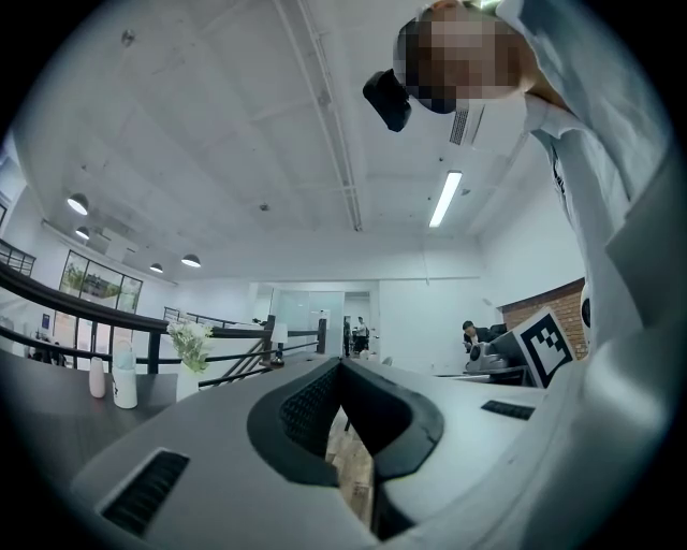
pixel (309,132) depth (feet) = 6
pixel (237,139) vs pixel (373,313) nearer camera = pixel (237,139)
distance pixel (200,305) to pixel (309,132) (feet) = 20
depth at pixel (200,305) (feet) = 15
farther-by pixel (472,316) vs pixel (332,139) (feet) = 3
depth reading for pixel (205,276) (feet) = 15
